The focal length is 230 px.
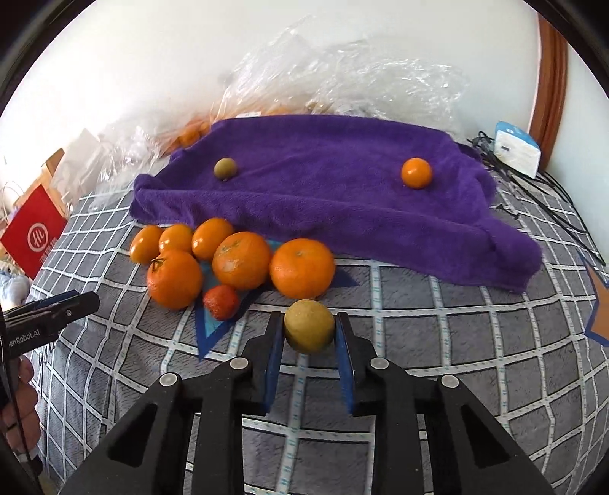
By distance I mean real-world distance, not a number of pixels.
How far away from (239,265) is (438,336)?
129 mm

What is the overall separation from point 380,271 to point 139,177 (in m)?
0.270

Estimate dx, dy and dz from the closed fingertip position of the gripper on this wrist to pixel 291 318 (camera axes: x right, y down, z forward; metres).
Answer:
(-0.009, -0.009, -0.024)

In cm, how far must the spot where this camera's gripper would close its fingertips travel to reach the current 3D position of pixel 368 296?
4.3

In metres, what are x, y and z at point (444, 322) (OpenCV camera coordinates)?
(0.086, 0.040, 0.126)

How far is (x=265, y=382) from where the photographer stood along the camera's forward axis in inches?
2.71

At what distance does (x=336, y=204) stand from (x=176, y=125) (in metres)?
0.366

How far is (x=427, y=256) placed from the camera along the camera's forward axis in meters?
0.145

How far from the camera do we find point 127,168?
0.288m

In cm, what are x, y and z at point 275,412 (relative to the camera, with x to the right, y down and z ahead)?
(-1.8, 8.0, 10.2)

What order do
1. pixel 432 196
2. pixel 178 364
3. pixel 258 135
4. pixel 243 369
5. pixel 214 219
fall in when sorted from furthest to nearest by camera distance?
1. pixel 258 135
2. pixel 432 196
3. pixel 214 219
4. pixel 178 364
5. pixel 243 369

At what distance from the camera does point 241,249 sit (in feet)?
0.464

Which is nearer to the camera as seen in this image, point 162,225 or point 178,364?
point 178,364

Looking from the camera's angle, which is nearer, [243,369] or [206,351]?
[243,369]

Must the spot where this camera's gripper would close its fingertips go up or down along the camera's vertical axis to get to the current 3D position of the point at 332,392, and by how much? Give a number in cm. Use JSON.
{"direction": "down", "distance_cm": 3.4}

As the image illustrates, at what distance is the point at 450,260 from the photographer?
0.138 meters

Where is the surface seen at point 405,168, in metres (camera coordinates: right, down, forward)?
(0.093, -0.088, 0.202)

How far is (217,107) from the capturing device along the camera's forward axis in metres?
0.349

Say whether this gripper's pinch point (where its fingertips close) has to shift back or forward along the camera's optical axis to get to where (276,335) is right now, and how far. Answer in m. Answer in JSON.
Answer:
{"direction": "back", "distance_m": 0.036}

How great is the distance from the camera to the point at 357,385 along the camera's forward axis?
0.224ft

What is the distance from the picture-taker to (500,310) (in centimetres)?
12.2

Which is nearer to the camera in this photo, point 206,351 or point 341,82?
point 206,351

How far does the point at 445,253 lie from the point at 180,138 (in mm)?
448

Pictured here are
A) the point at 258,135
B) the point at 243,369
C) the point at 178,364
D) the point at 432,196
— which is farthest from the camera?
the point at 258,135

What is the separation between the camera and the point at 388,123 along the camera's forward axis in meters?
0.261

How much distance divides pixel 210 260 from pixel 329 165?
163mm

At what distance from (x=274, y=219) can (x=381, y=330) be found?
10.5 centimetres
